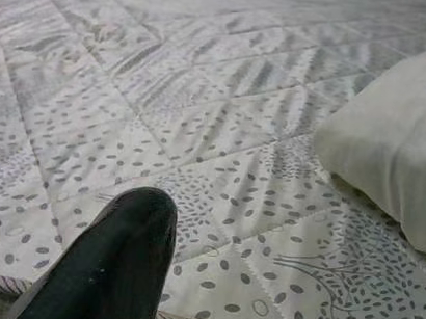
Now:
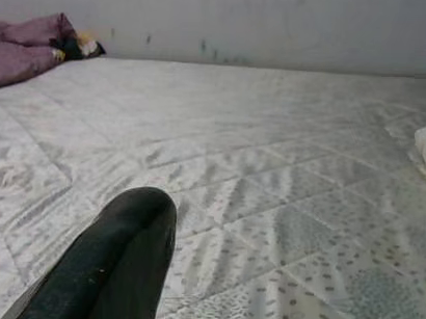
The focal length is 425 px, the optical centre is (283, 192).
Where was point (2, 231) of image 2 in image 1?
[108, 74]
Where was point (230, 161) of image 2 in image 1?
[308, 33]
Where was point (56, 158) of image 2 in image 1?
[143, 20]
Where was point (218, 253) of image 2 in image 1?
[303, 104]
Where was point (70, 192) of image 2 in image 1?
[161, 49]
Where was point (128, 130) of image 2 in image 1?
[205, 0]
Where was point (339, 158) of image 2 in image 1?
[417, 38]
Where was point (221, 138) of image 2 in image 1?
[297, 13]
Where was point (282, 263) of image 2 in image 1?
hidden
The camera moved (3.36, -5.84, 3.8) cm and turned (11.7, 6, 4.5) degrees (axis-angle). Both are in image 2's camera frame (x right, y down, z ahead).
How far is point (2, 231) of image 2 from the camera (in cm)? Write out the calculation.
Same point in image 1: (108, 74)
Lens distortion: small
Without the rotation = (108, 74) rotated by (-11.7, -6, -4.5) degrees = (54, 176)
Parallax in y = 176 - 231 = -55 px
Pixels from centre = 176 - 192 = -16 px
Depth = (focal length * move down - pixels from centre * move ahead) / parallax = (425 * (-5.84) - (-16) * 3.8) / (-55) = (-2482 - (-60.8)) / (-55) = -2421.2 / (-55) = 44.0 cm
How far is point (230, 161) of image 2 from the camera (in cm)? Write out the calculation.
Same point in image 1: (308, 33)
Lens distortion: small
Without the rotation = (308, 33) rotated by (-11.7, -6, -4.5) degrees = (255, 126)
Parallax in y = 126 - 161 = -35 px
Pixels from centre = 126 - 192 = -66 px
Depth = (focal length * move down - pixels from centre * move ahead) / parallax = (425 * (-5.84) - (-66) * 3.8) / (-35) = (-2482 - (-250.8)) / (-35) = -2231.2 / (-35) = 63.7 cm
